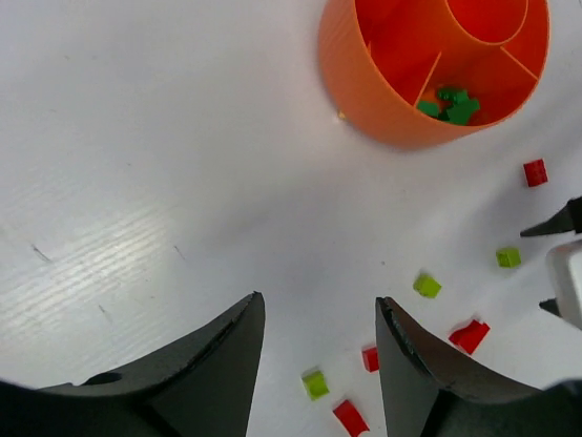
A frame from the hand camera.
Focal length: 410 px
In a horizontally mirrored copy of this shot, the green block at <425, 286> sits on which side of the red lego at <536, 170>, left or right? Format: JSON
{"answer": "right"}
After mirroring the image left-to-right, would the red lego at <536, 170> sit to the left or right of the green block at <425, 286>? Format: JSON
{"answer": "left"}
